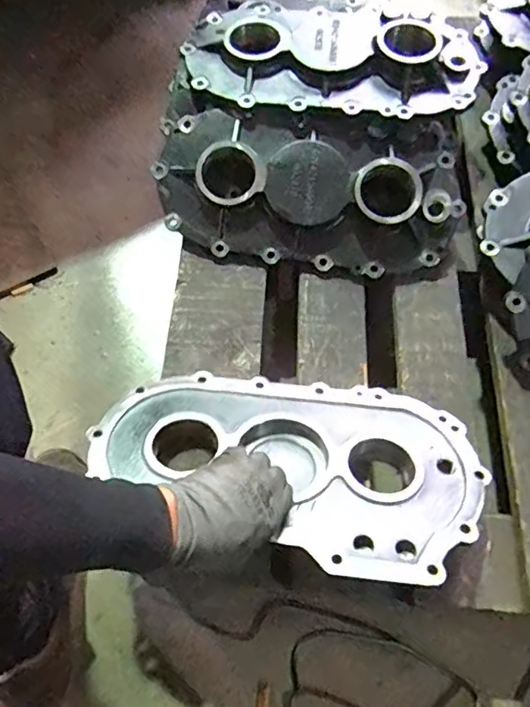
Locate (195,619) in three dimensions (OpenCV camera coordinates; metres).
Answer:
(-0.085, 0.326, 0.693)

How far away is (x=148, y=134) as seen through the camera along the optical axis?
101.9 centimetres

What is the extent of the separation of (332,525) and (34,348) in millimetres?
553

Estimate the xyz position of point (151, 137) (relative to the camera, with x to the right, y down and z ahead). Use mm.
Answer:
(-205, -390, 1021)

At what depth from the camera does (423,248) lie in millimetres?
764

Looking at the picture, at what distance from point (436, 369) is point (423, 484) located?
18.1 cm

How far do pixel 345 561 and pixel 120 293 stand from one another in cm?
58.0

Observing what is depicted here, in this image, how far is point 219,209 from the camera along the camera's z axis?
76.6cm

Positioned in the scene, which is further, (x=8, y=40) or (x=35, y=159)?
(x=8, y=40)

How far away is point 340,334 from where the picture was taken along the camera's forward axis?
73.5 centimetres

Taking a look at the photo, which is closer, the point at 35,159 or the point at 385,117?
the point at 385,117

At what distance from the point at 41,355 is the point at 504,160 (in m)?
0.75

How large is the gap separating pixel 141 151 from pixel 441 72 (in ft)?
1.75

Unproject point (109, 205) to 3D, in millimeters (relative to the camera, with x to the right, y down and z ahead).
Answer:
(-284, -271, 1035)

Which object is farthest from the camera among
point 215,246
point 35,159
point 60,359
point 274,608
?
point 35,159

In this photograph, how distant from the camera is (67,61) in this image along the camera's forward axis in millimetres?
1116

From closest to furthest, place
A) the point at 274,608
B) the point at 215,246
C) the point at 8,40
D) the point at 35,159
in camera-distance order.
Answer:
the point at 274,608, the point at 215,246, the point at 35,159, the point at 8,40

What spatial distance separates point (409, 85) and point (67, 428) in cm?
67.1

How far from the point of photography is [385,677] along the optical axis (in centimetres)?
67.4

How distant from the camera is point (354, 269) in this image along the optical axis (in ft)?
2.53

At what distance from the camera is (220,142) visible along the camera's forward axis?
76.6cm

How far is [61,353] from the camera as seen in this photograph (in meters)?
0.87
